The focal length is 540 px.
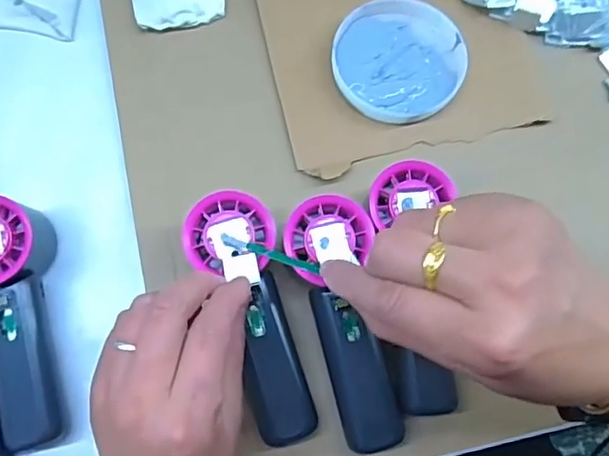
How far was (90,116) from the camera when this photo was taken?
1.337ft

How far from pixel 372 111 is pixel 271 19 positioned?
113mm

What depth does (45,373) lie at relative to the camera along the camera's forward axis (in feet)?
1.126

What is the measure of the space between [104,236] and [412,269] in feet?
0.803

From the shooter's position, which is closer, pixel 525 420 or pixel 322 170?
pixel 525 420

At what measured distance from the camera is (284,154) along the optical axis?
40.7 cm

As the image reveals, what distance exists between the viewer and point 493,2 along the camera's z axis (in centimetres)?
43.0

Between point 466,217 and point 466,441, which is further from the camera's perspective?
point 466,441

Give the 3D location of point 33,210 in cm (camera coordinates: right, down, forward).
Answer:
(-18.9, -1.2, 37.5)

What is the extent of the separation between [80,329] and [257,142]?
0.182 m

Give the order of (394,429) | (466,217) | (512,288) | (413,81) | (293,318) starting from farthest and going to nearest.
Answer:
(413,81)
(293,318)
(394,429)
(466,217)
(512,288)

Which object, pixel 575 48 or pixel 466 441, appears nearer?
pixel 466 441

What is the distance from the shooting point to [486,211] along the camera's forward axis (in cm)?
23.7

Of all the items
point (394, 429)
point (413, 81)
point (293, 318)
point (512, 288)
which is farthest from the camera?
point (413, 81)

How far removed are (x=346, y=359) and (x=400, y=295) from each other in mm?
122

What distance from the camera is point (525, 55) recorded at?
435mm

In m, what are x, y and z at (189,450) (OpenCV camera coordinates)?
(-0.053, 0.102, 0.255)

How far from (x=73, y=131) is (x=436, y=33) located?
292mm

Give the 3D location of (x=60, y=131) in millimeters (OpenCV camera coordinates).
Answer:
(-185, -73, 406)

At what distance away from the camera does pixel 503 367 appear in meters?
0.213

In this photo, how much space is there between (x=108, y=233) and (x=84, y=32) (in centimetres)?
16.9

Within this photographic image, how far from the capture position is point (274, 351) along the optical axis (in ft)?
1.124

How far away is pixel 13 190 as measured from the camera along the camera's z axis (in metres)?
0.394
